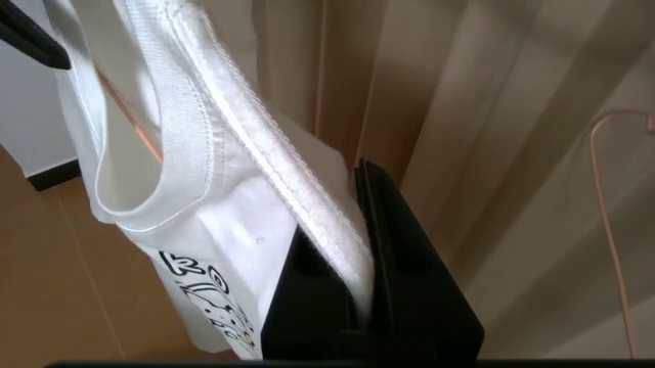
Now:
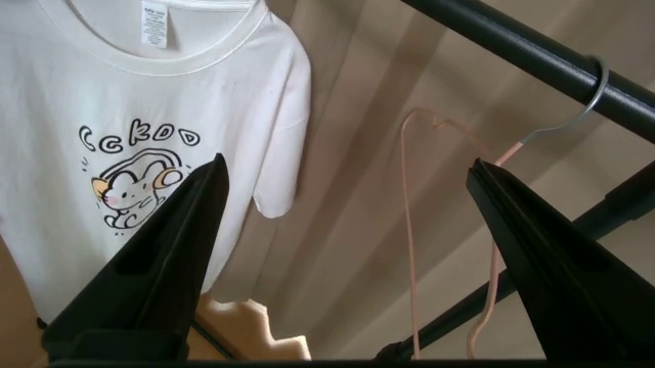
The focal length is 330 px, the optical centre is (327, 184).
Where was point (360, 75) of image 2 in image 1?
[535, 79]
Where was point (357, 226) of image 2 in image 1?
[526, 247]
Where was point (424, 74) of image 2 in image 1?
[628, 69]
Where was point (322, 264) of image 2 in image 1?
[480, 286]
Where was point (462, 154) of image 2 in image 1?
out of view
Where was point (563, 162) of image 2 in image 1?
out of view
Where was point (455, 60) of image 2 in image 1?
out of view
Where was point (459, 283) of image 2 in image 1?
out of view
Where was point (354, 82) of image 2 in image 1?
[527, 88]
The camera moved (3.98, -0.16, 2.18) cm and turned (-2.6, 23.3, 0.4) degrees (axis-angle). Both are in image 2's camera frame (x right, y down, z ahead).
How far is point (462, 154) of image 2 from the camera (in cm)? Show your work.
Match in image 1: out of view, so can't triangulate
Estimated depth ≈ 52.3 cm
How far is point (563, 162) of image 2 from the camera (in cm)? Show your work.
Match in image 1: out of view, so can't triangulate
Estimated depth ≈ 43.3 cm
